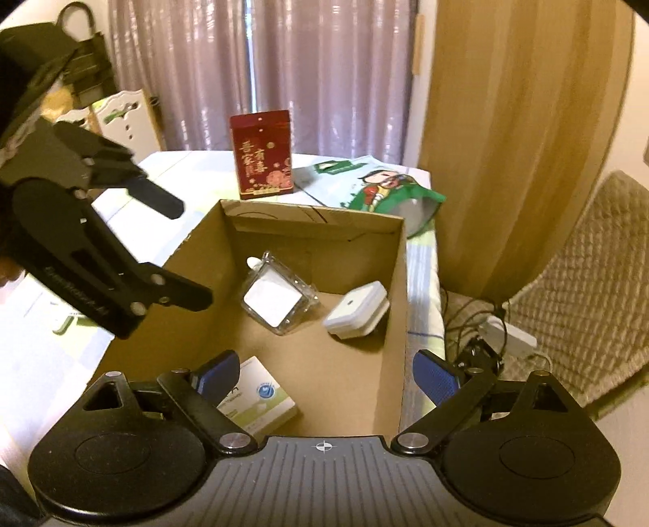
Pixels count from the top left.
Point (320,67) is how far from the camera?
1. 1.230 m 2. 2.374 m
1
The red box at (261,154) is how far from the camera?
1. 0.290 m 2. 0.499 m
2
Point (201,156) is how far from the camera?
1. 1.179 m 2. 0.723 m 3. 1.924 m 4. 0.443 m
2
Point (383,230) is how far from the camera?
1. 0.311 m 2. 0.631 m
1
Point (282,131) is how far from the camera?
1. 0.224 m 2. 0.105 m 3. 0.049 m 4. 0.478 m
4
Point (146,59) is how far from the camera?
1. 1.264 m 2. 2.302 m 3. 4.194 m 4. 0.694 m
1
